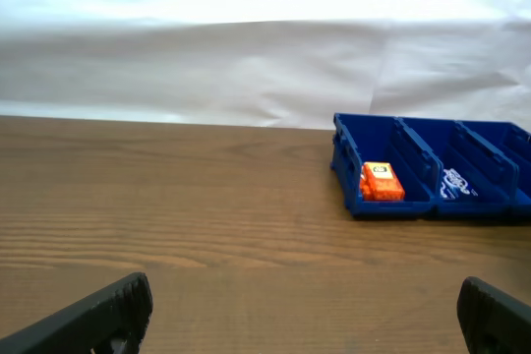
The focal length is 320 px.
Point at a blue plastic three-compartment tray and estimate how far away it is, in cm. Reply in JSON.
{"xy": [378, 136], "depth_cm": 50.2}
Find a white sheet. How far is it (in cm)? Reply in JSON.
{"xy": [268, 63], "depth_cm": 55.6}
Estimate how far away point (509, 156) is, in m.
0.496
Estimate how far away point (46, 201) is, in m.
0.379
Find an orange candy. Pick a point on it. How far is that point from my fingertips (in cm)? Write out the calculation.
Where the fingertips would meet: at (298, 295), depth: about 9.6 cm
Orange candy: at (382, 181), depth: about 39.1 cm
Ahead = object depth - fingertip depth = 39.1 - 9.6 = 29.5 cm
Right of the fingertips: about 10.3 cm
Down from the fingertips: about -3.1 cm
Straight-line distance = sqrt(ahead^2 + right^2 + down^2) = sqrt(29.5^2 + 10.3^2 + (-3.1)^2) = 31.4 cm
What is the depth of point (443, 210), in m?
0.389
